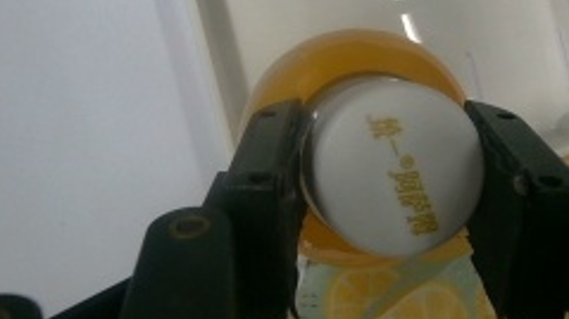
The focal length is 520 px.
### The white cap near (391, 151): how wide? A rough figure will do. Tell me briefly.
Measured across, the white cap near (391, 151) comes to 3 cm.

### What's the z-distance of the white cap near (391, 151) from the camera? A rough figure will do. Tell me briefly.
From where the picture was taken, the white cap near (391, 151) is about 9 cm away.

